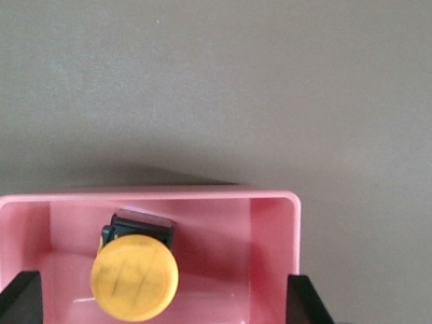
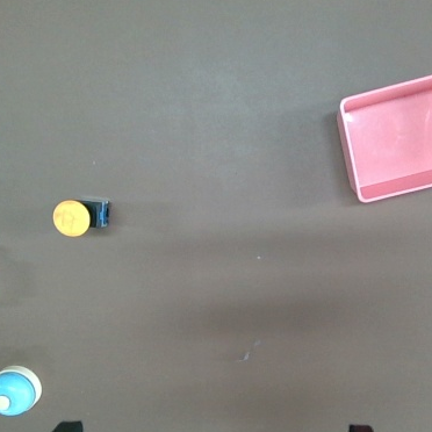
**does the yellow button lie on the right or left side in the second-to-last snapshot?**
left

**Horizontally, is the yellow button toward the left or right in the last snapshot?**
left

